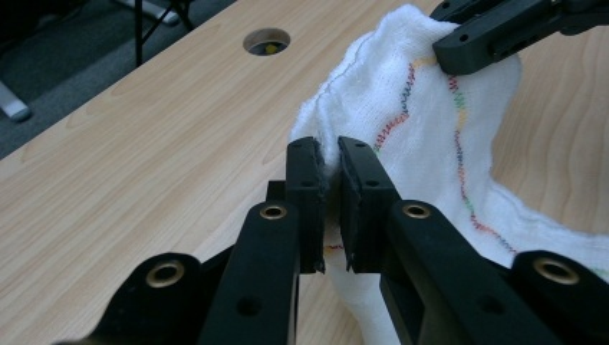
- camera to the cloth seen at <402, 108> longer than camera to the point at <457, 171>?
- no
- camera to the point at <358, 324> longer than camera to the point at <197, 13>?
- no
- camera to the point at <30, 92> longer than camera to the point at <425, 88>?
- yes
